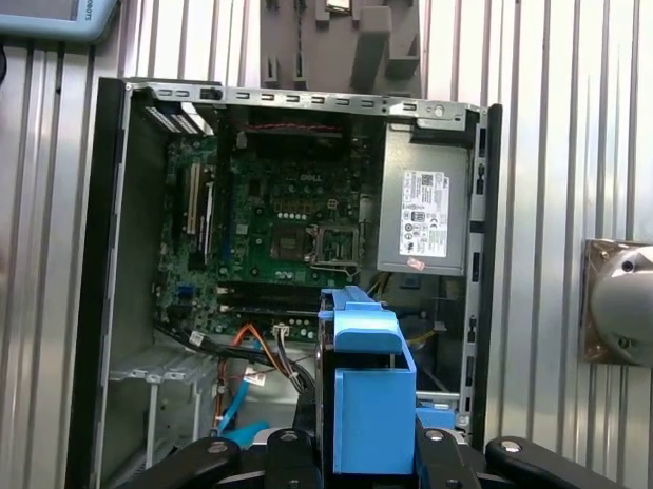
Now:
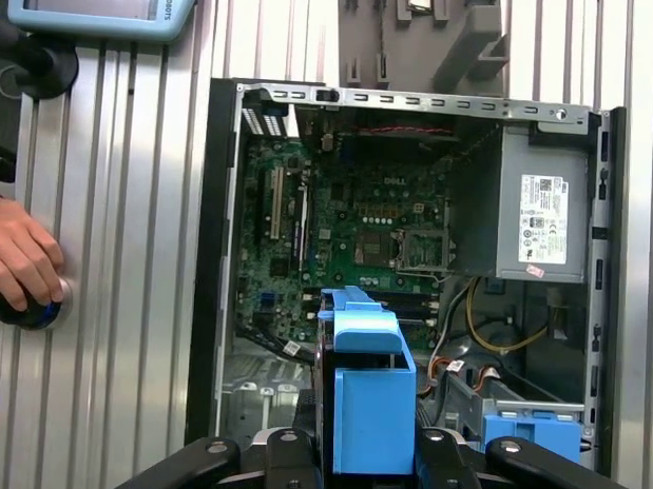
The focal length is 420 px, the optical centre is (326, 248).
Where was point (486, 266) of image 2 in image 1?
[374, 259]
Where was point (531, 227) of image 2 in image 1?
[412, 221]
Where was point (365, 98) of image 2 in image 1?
[247, 96]
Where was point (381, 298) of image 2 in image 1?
[294, 292]
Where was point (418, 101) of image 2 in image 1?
[298, 99]
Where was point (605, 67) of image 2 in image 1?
[522, 66]
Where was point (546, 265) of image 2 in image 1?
[427, 258]
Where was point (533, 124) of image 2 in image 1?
[413, 121]
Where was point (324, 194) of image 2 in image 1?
[241, 190]
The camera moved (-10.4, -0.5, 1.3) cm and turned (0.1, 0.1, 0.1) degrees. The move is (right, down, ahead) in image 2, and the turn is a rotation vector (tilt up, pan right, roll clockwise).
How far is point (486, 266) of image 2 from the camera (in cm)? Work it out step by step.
In image 1: (374, 259)
Lens distortion: small
With the camera's turn undone = (374, 259) rotated by (-0.1, -0.1, -0.1) degrees = (373, 260)
Disparity in x = 373 − 486 = -113 px
Pixels from centre = 373 − 326 = 47 px
Depth = (focal length × move right − pixels from centre × move ahead) / disparity = (420 × (-10.4) − 47 × 1.3) / (-113) = (-4368 − 61.1) / (-113) = -4429.1 / (-113) = 39.2 cm
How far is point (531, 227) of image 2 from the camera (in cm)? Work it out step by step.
In image 1: (412, 221)
Lens distortion: small
With the camera's turn undone = (412, 221) rotated by (-0.1, -0.1, -0.1) degrees = (411, 222)
Disparity in x = 411 − 531 = -120 px
Pixels from centre = 411 − 326 = 85 px
Depth = (focal length × move right − pixels from centre × move ahead) / disparity = (420 × (-10.4) − 85 × 1.3) / (-120) = (-4368 − 110.5) / (-120) = -4478.5 / (-120) = 37.3 cm
